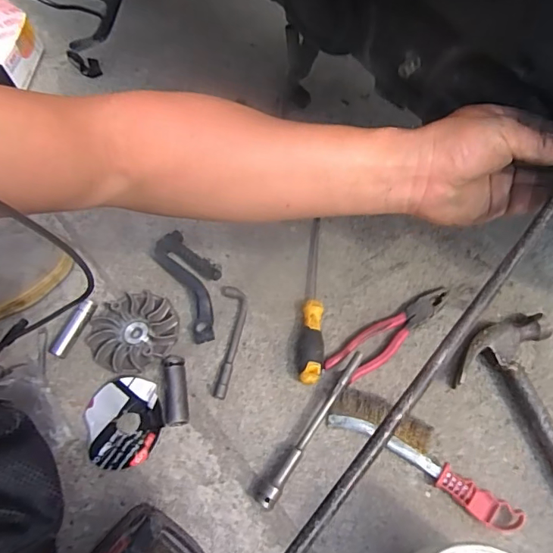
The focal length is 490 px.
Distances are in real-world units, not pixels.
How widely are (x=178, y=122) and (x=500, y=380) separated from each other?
0.475m

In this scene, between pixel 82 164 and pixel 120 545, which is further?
pixel 120 545

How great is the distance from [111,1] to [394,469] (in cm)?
74.9

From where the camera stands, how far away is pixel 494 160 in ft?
1.095

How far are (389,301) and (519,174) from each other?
289mm

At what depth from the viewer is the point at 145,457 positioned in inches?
21.49

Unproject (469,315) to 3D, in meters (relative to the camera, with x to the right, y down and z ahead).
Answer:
(0.120, 0.024, 0.296)

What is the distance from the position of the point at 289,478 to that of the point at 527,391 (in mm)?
290

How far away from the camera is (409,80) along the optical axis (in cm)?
47.0

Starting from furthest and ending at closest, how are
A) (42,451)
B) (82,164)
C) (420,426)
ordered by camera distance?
1. (420,426)
2. (42,451)
3. (82,164)

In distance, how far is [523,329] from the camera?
577mm

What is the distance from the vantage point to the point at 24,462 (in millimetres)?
430

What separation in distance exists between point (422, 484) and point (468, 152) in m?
0.373

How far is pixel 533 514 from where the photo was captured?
50.4cm

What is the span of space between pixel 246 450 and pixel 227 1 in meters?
0.728

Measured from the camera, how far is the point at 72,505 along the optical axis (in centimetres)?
54.1

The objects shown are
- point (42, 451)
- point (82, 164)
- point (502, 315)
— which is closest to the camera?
point (82, 164)

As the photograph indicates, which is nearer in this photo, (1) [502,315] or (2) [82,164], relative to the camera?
(2) [82,164]

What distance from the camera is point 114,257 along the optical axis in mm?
669

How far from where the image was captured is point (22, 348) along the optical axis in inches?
24.46

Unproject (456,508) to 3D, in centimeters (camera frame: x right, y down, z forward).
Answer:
(19.4, 25.0, 51.3)

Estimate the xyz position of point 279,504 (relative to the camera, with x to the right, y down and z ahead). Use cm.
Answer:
(0.3, 24.7, 52.7)
